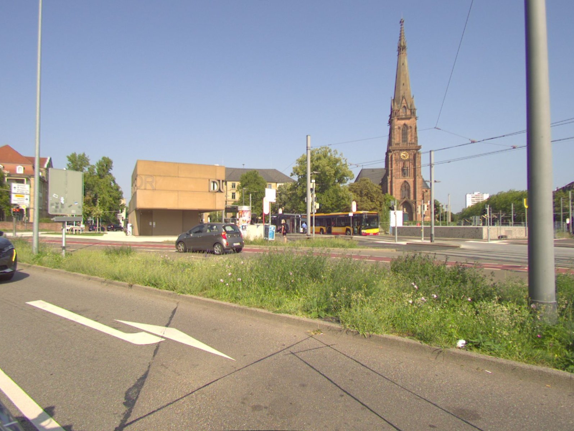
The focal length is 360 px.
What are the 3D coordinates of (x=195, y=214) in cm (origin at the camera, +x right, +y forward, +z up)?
(-1076, 4121, 8)

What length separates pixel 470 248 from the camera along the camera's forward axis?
24.2 meters

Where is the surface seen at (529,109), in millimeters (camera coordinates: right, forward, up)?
(3249, 5027, 1393)

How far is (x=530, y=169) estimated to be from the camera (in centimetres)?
501

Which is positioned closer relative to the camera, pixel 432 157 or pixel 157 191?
pixel 432 157

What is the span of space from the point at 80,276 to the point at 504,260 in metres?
16.0

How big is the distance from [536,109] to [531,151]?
1.77 ft

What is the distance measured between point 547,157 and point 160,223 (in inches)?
1510

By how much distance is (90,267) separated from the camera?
8.75 metres

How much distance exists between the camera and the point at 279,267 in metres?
7.73

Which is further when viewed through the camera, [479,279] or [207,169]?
[207,169]

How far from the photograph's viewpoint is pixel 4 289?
7.59 meters

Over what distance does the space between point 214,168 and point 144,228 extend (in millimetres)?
10028

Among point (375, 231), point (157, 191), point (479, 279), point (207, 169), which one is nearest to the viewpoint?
point (479, 279)

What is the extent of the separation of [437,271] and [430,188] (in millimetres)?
24324

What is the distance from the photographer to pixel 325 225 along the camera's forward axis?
47.9m

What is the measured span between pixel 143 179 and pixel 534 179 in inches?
1377

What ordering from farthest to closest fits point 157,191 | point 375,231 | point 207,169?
point 375,231 > point 207,169 > point 157,191

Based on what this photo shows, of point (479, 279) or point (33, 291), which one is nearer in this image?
point (479, 279)

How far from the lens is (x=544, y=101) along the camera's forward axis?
4962 millimetres

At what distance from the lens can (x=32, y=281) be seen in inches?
338

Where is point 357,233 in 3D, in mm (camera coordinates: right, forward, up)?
(8168, 42681, -2104)

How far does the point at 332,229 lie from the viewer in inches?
1822
